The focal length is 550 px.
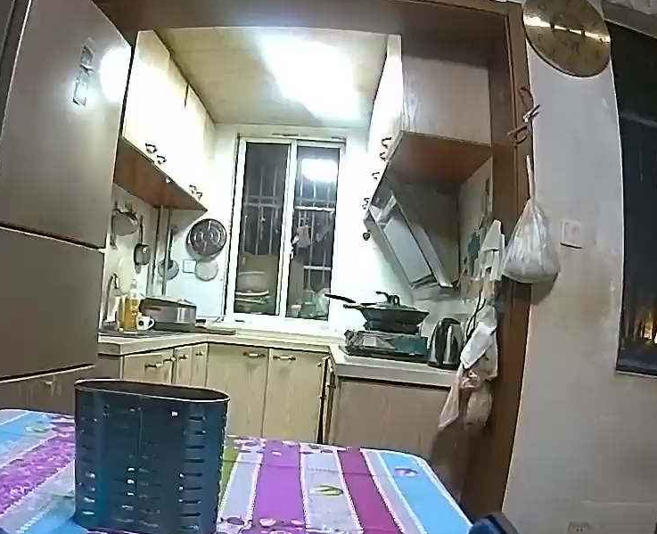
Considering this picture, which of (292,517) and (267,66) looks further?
(267,66)

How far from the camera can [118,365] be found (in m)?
1.943

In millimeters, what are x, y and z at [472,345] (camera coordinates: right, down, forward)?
(485, 245, 1774)

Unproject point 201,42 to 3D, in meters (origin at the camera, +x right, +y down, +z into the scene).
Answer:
(-0.624, -1.223, 2.705)

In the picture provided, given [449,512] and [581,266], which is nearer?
[449,512]

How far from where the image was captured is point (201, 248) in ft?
12.775

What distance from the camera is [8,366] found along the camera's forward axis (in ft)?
3.557

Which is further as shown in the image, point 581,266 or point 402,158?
point 402,158

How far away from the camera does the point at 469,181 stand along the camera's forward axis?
2.482 m

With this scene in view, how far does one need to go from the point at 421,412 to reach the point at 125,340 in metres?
1.186

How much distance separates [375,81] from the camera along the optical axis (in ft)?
10.259

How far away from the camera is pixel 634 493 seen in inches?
64.12

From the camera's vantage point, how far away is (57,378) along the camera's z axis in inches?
51.02

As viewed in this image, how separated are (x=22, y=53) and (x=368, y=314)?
1951 millimetres

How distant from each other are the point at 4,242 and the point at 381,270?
2.946m

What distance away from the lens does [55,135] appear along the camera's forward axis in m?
1.253

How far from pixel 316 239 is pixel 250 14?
2.278 metres

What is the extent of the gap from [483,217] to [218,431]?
1.930m

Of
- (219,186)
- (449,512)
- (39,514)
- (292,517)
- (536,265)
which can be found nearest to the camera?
(39,514)

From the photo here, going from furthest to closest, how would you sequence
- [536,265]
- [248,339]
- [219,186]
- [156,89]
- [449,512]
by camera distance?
[219,186] > [248,339] > [156,89] > [536,265] > [449,512]

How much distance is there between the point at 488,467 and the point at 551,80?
1358mm

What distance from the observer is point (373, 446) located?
1.902 m

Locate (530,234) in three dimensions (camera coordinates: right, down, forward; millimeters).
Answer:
(638, -120, 1651)
